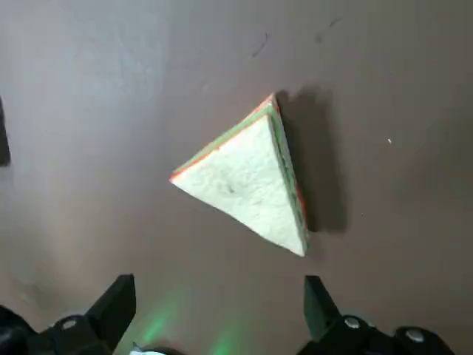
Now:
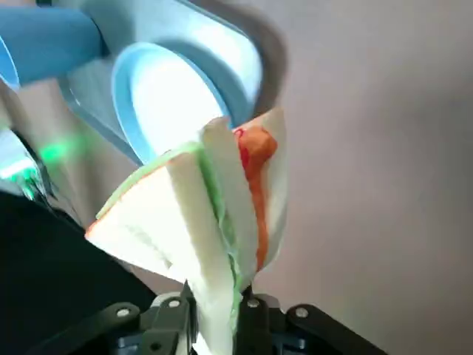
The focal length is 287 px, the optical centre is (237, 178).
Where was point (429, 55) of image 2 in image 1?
out of view
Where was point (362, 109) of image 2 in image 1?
[32, 38]
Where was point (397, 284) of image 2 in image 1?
[119, 182]
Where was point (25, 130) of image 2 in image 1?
out of view
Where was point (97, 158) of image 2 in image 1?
out of view
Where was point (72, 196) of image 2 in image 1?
out of view
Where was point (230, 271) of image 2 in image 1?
moved
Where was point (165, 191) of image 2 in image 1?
moved
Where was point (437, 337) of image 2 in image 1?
[157, 219]
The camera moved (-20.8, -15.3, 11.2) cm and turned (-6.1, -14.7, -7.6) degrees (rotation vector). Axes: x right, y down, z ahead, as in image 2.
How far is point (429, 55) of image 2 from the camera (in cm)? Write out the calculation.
In image 1: out of view, so can't triangulate
Depth ≈ 17.6 cm
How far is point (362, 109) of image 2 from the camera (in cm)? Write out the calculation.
In image 1: (32, 38)
Lens distortion: small
Without the rotation = (32, 38) rotated by (6.1, 14.7, 7.6) degrees = (139, -1)
Shift in x = 139 - 362 = -223 px
Pixels from centre = 139 - 237 = -98 px
Depth = (focal length × move right - pixels from centre × move ahead) / shift = (287 × (-20.8) - (-98) × 11.2) / (-223) = (-5969.6 - (-1097.6)) / (-223) = -4872 / (-223) = 21.8 cm
